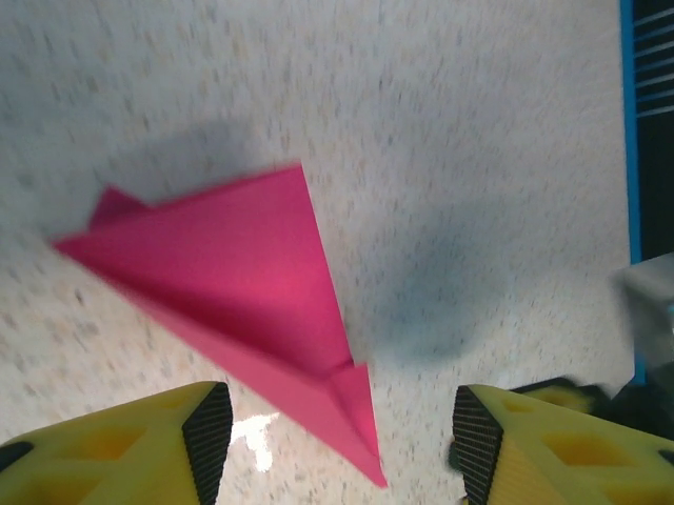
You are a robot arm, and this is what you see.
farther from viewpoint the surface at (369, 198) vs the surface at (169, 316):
The surface at (369, 198).
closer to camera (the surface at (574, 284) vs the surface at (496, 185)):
The surface at (496, 185).
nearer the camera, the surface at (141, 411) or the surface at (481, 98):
The surface at (141, 411).
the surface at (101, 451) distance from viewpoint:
7.0 cm.
